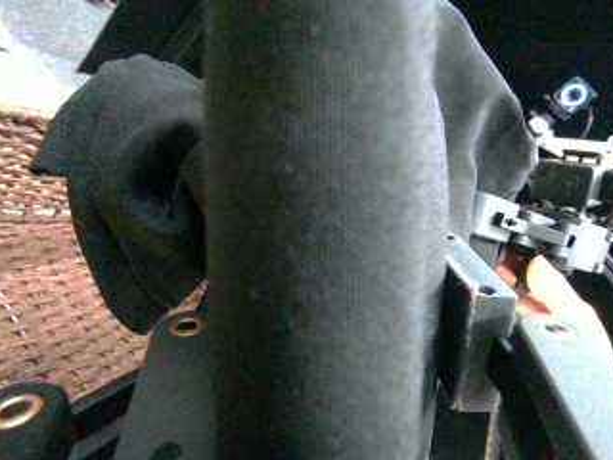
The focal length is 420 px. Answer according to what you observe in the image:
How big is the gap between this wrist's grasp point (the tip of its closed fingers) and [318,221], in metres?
0.067

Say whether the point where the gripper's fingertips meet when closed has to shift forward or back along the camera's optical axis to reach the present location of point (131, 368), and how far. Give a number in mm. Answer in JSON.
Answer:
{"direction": "forward", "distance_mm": 225}

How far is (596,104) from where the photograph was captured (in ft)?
3.516

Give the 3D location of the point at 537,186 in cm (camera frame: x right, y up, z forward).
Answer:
(17.0, 3.2, 30.4)

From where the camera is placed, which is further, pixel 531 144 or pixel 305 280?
pixel 531 144

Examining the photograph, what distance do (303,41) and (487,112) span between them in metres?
0.179

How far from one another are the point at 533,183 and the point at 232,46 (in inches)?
12.35

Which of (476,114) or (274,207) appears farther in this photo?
(476,114)

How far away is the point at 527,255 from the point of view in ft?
0.884

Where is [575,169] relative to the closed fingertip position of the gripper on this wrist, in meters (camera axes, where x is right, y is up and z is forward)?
(0.172, 0.048, 0.165)

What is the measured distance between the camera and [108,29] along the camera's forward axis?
1.436 metres

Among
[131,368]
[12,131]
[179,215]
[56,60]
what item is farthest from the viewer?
[56,60]

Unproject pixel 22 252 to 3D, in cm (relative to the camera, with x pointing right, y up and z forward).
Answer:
(-22.9, -1.8, 33.3)

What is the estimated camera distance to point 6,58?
1.439 m

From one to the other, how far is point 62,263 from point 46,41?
1.763m

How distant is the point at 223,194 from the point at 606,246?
0.982 ft

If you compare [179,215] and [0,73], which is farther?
[0,73]

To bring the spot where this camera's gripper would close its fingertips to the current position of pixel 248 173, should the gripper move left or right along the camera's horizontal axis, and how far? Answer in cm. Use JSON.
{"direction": "left", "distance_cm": 1.7}

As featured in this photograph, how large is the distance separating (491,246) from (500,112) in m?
0.088

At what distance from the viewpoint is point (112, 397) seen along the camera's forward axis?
0.069 m

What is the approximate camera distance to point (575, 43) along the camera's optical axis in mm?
1077

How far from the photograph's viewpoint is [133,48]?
152.8cm

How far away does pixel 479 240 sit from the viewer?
0.248m

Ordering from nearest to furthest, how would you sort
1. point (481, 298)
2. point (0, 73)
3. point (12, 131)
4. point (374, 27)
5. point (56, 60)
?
point (374, 27), point (481, 298), point (12, 131), point (0, 73), point (56, 60)

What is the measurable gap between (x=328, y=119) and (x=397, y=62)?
0.033 feet

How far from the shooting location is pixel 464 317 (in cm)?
7.2

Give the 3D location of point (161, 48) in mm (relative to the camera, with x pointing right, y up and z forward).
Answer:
(-549, 687, 1574)
